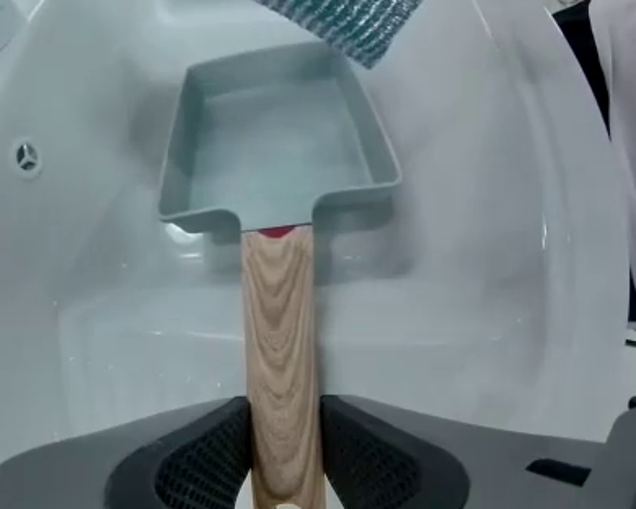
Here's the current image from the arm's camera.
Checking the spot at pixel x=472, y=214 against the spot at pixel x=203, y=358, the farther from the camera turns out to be the spot at pixel x=472, y=214.
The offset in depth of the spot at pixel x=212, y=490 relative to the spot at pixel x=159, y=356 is -5.5 cm.
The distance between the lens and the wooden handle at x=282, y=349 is 9.6 cm.
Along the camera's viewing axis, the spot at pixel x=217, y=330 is 11.5 cm out.
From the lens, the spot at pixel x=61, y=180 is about 11.4 cm away.
